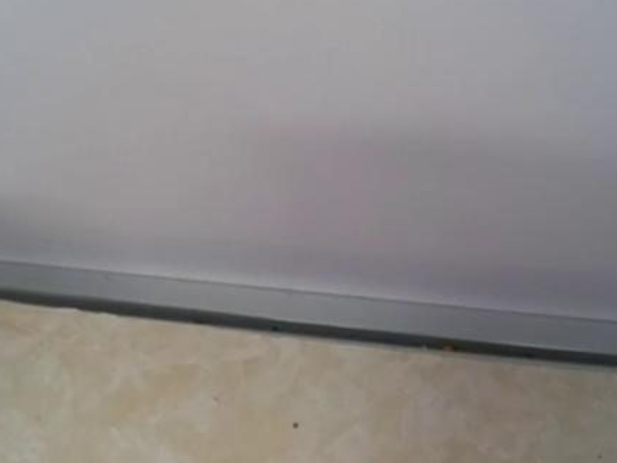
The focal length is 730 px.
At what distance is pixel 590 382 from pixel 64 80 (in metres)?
0.303

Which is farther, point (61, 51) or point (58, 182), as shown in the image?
point (58, 182)

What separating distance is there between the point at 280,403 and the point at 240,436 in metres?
0.027

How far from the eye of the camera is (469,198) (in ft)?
1.130

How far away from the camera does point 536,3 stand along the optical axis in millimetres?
258

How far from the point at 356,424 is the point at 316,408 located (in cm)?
2.2

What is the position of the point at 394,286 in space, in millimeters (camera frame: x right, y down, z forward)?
(48, 31, 413)

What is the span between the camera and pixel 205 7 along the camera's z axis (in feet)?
0.931

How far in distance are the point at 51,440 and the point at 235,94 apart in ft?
0.669

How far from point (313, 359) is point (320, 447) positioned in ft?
0.165

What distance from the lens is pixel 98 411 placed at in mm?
375

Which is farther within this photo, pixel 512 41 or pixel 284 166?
pixel 284 166

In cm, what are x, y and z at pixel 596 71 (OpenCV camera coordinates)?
(11.3, -6.3, 27.6)

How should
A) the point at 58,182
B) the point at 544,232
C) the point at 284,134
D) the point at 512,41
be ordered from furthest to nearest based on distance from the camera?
the point at 58,182, the point at 544,232, the point at 284,134, the point at 512,41

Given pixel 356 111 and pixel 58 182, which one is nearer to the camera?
pixel 356 111

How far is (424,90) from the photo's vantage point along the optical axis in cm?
29.9

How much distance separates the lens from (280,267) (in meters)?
0.415

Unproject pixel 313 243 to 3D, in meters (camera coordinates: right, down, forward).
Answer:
(0.003, 0.006, 0.393)

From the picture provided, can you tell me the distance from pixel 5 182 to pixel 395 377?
23.9cm

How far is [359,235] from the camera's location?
38.1cm

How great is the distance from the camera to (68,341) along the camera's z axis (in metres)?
0.403

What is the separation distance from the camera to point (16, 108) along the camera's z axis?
13.55 inches

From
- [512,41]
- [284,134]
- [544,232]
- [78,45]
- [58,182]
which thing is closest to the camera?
[512,41]
